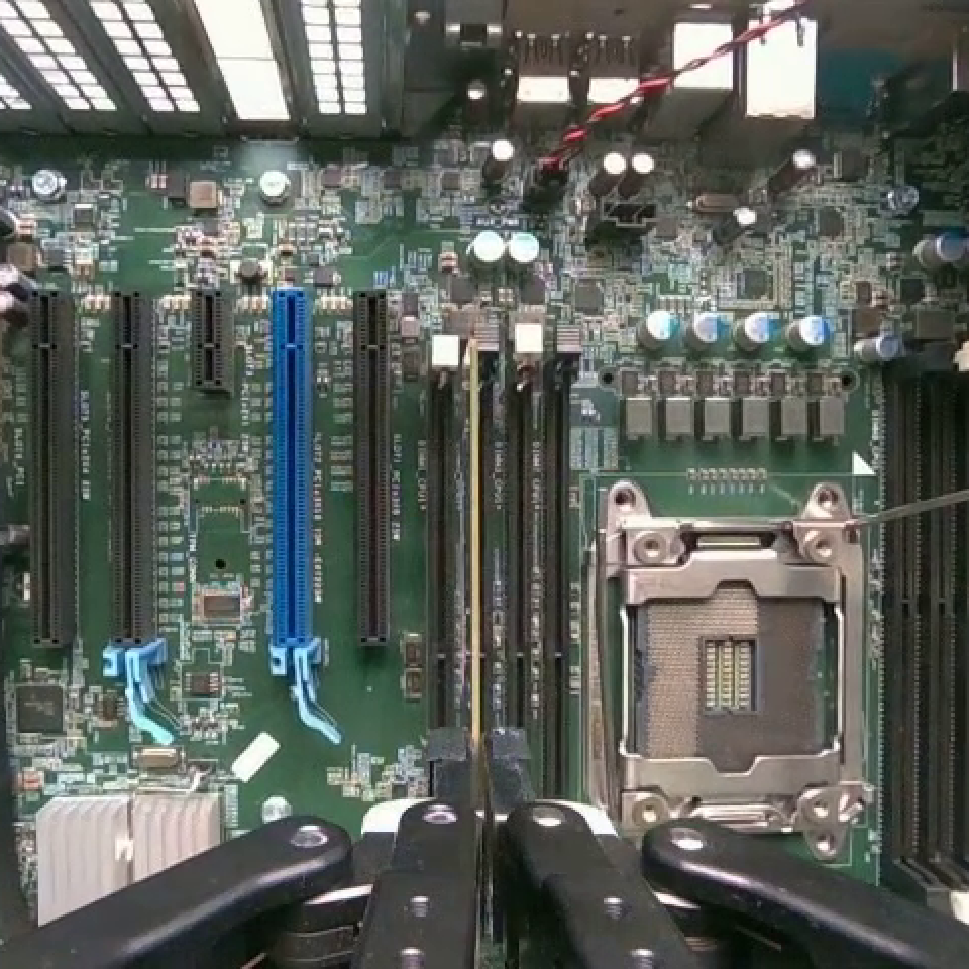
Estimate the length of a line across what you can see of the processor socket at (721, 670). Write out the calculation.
True size ≈ 6.7 cm
Endpoints: (621, 674), (863, 666)
Size in the image = sqrt((863 - 621)^2 + (674 - 666)^2) = 242 px
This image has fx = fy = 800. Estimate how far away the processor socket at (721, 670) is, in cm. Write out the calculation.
Depth = focal length * true size / size in the image = 800 * 6.7 / 242 = 22.1 cm
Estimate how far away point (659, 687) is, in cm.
21.1
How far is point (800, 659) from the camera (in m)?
0.21
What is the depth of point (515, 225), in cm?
21.2
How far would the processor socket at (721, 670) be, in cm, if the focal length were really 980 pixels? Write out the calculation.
Depth = focal length * true size / size in the image = 980 * 6.7 / 242 = 27.1 cm
